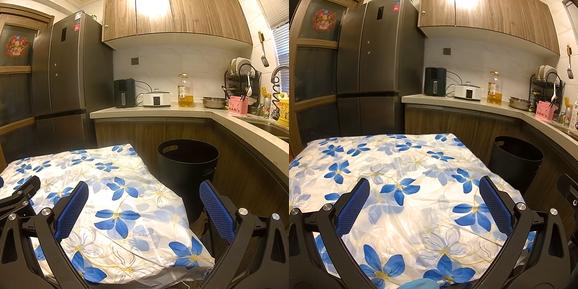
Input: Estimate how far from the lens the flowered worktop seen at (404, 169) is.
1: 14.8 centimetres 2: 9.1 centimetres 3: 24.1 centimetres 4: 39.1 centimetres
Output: 4: 39.1 centimetres
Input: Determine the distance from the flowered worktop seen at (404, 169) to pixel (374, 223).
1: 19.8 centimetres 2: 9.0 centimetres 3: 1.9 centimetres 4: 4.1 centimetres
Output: 1: 19.8 centimetres
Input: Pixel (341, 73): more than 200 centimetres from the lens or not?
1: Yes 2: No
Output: 2: No
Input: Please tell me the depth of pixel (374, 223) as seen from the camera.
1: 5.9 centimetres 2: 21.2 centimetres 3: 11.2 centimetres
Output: 2: 21.2 centimetres
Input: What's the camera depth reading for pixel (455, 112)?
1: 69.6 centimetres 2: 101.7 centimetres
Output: 2: 101.7 centimetres
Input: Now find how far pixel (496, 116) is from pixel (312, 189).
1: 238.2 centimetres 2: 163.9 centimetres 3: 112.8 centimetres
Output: 3: 112.8 centimetres
